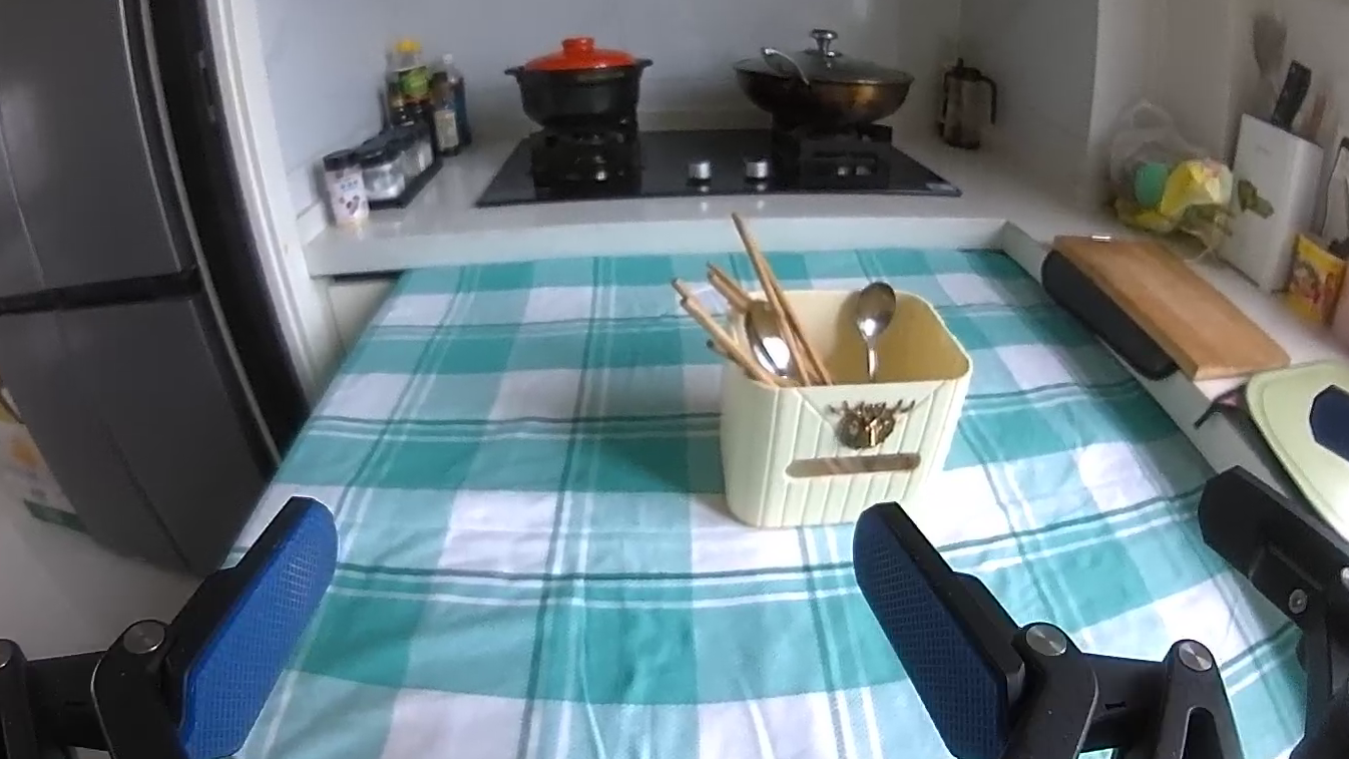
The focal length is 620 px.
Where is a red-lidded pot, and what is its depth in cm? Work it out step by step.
Location: (582, 83)
Edge pixels: (518, 83), (639, 80)
Size in pixels = sqrt((639 - 518)**2 + (83 - 80)**2) = 121 px
Physical size ~ 20.0 cm
Distance = focal length * physical size / size in pixels = 620 * 20.0 / 121 = 102.5 cm
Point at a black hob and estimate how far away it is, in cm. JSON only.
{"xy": [554, 164], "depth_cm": 99.5}
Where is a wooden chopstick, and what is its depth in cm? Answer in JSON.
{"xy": [766, 278], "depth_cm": 43.2}
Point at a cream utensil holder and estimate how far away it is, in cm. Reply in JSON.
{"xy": [910, 409], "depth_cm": 35.4}
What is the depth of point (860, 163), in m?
0.950
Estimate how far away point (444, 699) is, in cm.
31.5
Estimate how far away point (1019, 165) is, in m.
0.982
